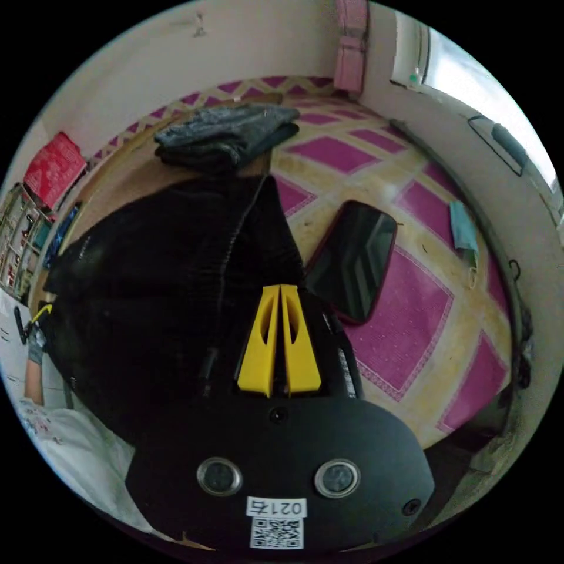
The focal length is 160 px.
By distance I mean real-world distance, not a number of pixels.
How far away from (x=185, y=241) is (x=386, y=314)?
32.0cm

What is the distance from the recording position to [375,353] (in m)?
0.182

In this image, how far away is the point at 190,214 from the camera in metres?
0.253

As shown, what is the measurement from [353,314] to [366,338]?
0.122ft

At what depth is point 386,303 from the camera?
8.05 inches

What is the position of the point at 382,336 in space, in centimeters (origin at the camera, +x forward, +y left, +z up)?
(18.9, -12.8, -6.4)

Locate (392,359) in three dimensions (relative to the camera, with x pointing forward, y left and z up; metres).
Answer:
(0.178, -0.141, -0.093)

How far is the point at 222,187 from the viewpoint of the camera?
261 millimetres

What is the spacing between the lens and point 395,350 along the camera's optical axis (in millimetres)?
181

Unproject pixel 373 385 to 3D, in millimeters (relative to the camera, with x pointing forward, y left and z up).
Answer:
(167, -111, -122)

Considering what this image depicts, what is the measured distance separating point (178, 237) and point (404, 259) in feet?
1.239

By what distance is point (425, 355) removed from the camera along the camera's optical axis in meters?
0.173

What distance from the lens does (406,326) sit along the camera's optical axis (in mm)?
191

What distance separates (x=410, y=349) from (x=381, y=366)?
0.170 feet

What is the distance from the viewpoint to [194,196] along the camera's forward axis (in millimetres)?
270

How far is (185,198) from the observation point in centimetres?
27.2
